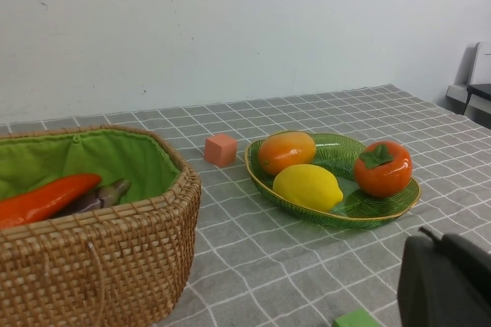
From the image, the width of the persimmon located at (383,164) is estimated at 80 mm.
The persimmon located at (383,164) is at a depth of 614 mm.
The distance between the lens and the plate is 612 mm.
